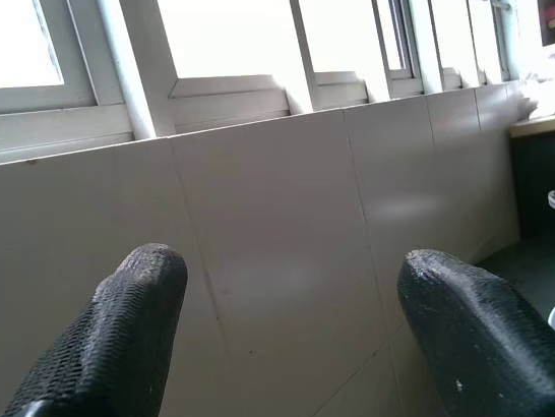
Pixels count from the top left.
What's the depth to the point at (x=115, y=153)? 23 cm, roughly.
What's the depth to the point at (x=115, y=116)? 32 cm, roughly.
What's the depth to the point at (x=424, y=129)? 54 cm, roughly.
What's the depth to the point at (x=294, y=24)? 45 cm, roughly.
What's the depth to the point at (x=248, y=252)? 30 cm, roughly.
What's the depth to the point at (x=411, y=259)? 9 cm, roughly.
